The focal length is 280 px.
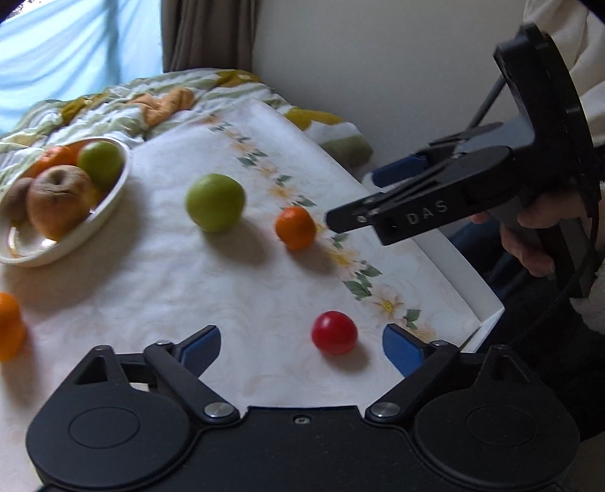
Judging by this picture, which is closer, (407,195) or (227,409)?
(227,409)

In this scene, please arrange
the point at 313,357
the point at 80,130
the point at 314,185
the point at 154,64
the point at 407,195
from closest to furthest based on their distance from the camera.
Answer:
1. the point at 407,195
2. the point at 313,357
3. the point at 314,185
4. the point at 80,130
5. the point at 154,64

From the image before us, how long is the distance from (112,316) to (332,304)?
170 mm

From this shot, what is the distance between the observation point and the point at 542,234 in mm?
123

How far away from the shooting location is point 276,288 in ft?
0.703

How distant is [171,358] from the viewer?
8.5 centimetres

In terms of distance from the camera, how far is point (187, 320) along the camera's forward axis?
0.185 m

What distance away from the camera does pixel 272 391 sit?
0.168 metres

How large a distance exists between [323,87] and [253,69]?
0.516 metres

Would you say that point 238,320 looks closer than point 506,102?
Yes

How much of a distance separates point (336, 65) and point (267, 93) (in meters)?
0.247

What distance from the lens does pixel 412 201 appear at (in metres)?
0.117

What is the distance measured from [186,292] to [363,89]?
2.682 ft

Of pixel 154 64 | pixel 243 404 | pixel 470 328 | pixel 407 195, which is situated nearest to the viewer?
pixel 407 195

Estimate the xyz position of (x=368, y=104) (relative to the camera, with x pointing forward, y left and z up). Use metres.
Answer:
(0.749, -0.200, 0.489)

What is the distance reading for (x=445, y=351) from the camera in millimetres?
88

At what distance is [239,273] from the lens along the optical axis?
8.52 inches

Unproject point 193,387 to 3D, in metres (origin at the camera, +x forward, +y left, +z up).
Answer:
(0.069, 0.031, -0.034)

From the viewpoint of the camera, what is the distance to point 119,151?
23.4 cm

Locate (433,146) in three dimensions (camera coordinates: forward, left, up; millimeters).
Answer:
(195, -105, 94)

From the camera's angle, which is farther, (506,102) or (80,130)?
(80,130)

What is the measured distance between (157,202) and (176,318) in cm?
12.6

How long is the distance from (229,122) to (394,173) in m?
0.258
